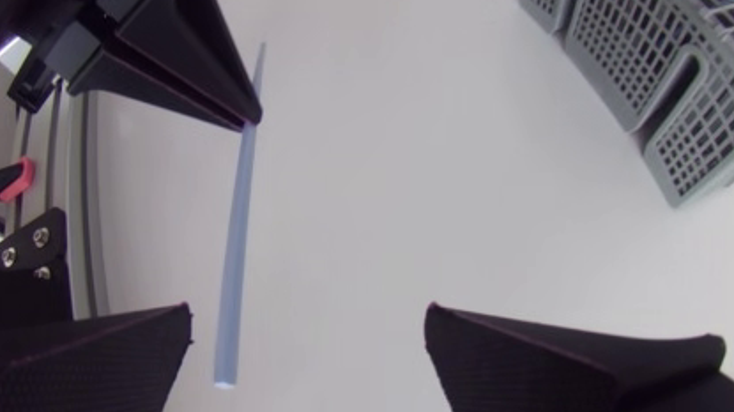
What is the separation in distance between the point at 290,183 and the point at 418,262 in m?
0.093

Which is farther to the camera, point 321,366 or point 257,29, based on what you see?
point 257,29

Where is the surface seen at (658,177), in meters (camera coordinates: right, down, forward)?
(0.197, -0.019, 0.217)

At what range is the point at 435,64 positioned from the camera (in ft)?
0.899

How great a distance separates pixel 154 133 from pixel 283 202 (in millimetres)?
132

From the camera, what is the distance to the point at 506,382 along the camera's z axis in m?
0.068

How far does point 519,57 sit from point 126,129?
1.040 feet

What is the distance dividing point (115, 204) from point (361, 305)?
19.8cm

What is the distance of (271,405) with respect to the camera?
195 mm

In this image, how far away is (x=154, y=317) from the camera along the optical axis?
76 millimetres

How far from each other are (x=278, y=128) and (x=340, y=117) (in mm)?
43

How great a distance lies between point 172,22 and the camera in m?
0.113

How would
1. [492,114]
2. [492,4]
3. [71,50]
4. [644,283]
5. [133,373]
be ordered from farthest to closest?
[492,4] > [492,114] > [644,283] > [71,50] > [133,373]

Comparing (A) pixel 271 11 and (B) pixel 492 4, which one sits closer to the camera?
(B) pixel 492 4

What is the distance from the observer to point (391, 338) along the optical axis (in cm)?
20.5

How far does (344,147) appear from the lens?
0.834 ft

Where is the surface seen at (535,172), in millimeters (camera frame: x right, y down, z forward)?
(105, -21, 234)

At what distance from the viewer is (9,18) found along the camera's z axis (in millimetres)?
67

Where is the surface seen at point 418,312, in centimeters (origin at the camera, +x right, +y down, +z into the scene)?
(2.8, 5.6, 21.0)

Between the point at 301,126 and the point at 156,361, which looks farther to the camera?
the point at 301,126

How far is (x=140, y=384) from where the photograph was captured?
0.227 ft

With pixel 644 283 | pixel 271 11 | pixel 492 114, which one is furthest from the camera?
pixel 271 11

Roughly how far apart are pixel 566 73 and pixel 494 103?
0.070m
